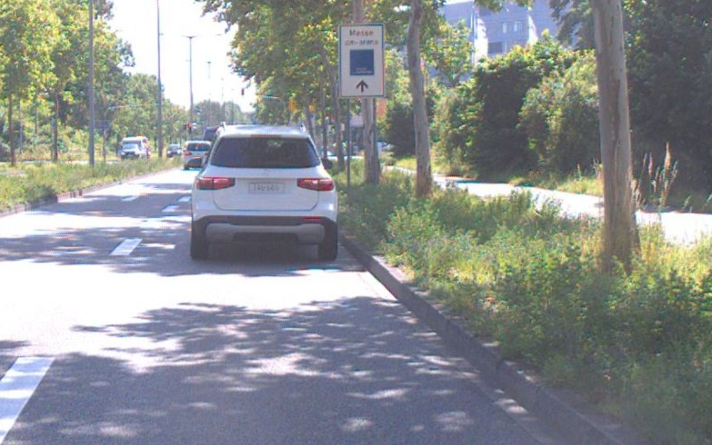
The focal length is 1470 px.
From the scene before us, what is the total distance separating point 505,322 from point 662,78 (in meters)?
25.6

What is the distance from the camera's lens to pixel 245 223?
17.2 m

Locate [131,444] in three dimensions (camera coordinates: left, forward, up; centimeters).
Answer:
(109, 712, -103)

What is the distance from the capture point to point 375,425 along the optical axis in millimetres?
7759

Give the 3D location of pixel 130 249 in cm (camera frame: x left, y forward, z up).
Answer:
(296, 1919, -34)

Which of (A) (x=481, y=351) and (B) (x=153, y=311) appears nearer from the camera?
(A) (x=481, y=351)

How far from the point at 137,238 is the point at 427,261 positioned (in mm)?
7986

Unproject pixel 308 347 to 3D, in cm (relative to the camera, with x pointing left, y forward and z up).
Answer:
(35, 1071, -86)

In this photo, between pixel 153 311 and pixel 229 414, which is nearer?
pixel 229 414

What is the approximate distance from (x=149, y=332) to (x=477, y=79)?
4768 cm

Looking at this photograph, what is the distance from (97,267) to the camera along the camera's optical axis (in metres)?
16.6

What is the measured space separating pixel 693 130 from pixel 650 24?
2.97 metres

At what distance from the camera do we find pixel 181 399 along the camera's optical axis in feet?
27.8

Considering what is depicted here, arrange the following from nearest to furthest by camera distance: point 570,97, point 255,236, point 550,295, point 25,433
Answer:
point 25,433 < point 550,295 < point 255,236 < point 570,97

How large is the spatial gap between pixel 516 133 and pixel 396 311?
46088 millimetres

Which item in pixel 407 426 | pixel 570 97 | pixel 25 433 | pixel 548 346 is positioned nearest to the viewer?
pixel 25 433

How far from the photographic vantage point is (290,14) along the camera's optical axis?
2119 inches

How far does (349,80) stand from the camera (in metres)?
35.3

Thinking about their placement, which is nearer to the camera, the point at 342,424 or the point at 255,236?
the point at 342,424

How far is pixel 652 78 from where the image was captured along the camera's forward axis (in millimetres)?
34557

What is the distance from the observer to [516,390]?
9.02m

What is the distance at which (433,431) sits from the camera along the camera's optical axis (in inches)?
304

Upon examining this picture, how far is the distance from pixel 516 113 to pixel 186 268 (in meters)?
43.9
